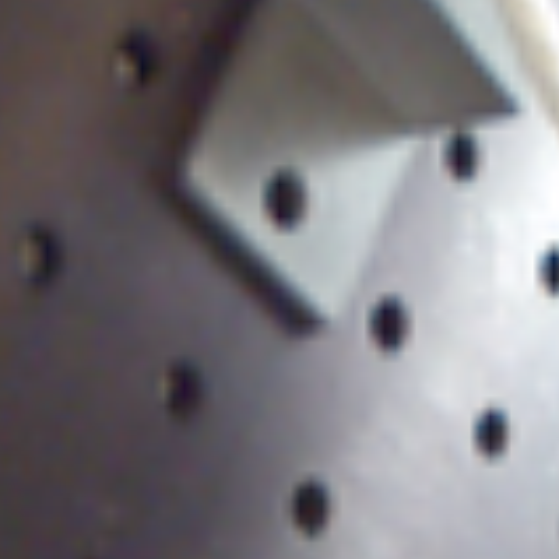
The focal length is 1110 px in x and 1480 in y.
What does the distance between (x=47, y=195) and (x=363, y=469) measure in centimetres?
5.8

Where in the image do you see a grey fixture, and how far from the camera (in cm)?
(363,15), 15.4 cm

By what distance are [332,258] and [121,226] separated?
0.104 ft

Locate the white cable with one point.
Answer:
(553, 36)

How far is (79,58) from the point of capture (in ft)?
0.49

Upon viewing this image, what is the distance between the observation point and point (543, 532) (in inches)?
7.36

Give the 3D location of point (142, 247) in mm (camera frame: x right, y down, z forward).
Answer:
(-19, -3, 153)

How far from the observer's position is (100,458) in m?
0.15

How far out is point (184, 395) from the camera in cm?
16.2

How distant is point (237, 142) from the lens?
0.511 ft

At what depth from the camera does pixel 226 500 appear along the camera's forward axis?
15.9 centimetres

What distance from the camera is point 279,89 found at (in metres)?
0.16

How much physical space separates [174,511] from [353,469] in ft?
0.10

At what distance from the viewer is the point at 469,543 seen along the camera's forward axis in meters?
0.18

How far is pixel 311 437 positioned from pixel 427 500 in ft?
0.08

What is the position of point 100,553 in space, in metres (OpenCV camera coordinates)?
(-0.025, 0.028, 0.150)
